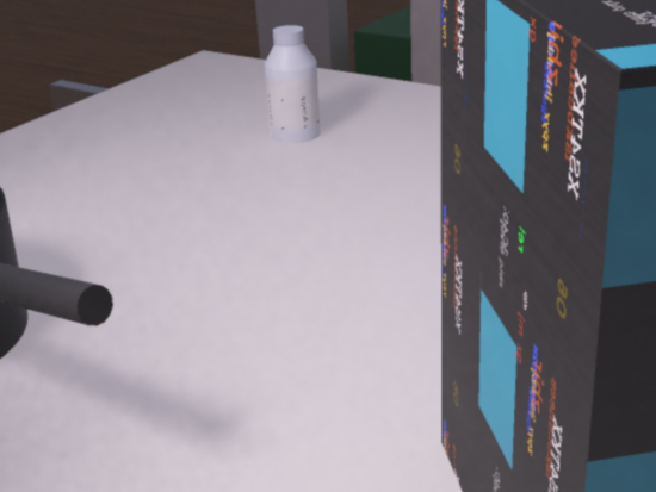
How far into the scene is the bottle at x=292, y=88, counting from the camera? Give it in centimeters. 99.9 centimetres
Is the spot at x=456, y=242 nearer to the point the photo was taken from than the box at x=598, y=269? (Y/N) N
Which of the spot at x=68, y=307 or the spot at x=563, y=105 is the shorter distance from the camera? The spot at x=563, y=105
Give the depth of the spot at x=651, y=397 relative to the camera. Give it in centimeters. 34.0 centimetres
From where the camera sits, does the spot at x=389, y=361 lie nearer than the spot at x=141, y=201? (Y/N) Y
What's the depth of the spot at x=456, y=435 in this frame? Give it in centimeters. 54.5 centimetres
